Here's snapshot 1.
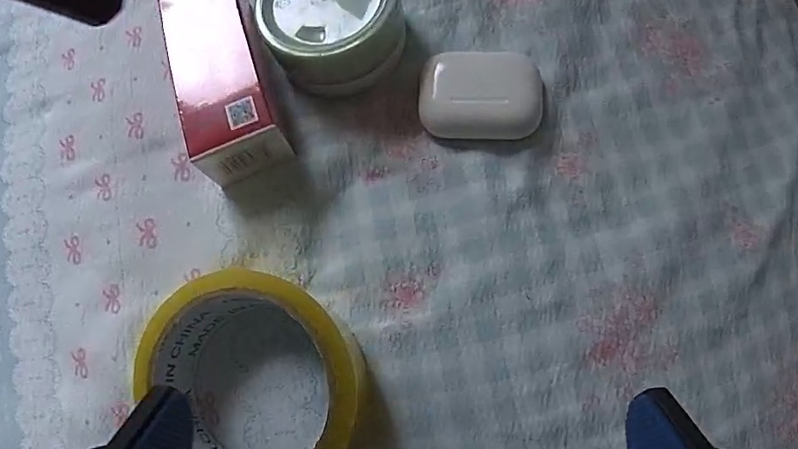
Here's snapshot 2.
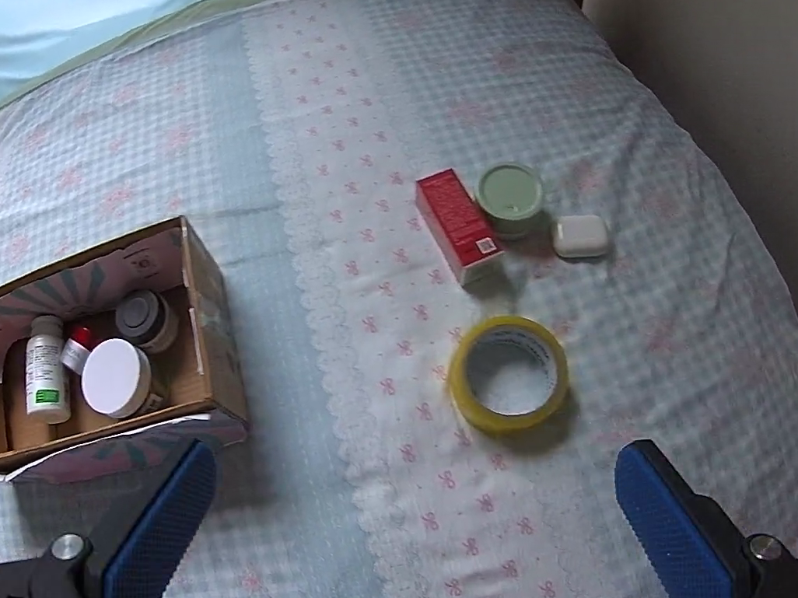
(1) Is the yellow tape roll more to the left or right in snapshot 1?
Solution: left
